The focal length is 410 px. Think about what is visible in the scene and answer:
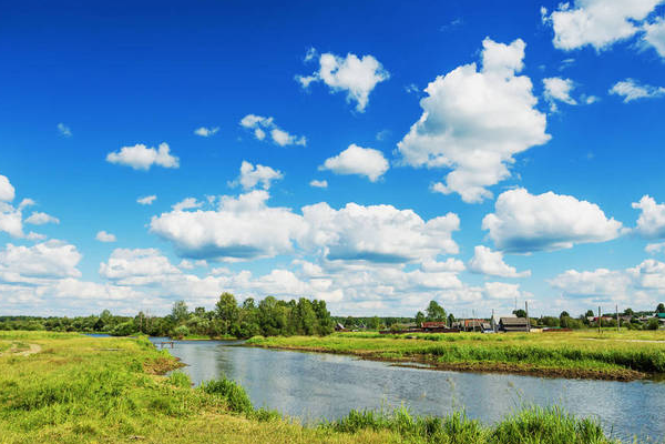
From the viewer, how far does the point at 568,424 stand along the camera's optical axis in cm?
1459

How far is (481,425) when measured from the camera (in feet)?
63.6

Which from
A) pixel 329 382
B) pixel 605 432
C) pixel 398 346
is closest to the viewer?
pixel 605 432

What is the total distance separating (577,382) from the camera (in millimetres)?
36625

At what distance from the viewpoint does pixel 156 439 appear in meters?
13.8

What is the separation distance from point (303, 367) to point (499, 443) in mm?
38747

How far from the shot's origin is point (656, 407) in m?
25.9

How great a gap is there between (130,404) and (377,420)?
11.0m

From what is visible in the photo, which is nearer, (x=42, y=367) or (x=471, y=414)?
(x=471, y=414)

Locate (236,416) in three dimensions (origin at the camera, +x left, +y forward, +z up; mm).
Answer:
(4513, 19344, -9157)

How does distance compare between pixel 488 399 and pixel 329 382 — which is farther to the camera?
pixel 329 382

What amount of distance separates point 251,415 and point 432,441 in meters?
9.06

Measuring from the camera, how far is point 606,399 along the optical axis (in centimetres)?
2914

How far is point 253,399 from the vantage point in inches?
1112

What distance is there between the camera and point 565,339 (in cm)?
6544

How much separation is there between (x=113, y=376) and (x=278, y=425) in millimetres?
13228

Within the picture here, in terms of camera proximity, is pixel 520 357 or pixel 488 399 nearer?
pixel 488 399

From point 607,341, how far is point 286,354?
49.7 metres

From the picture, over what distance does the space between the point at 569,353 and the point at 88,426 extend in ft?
156

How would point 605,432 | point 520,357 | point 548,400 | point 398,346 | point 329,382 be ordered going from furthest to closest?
point 398,346
point 520,357
point 329,382
point 548,400
point 605,432

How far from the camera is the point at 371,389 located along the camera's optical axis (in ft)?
113

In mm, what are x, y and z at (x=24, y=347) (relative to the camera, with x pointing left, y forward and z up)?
(38782, 51812, -15862)

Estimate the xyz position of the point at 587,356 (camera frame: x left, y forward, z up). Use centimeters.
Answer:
(-2751, 4425, -1450)
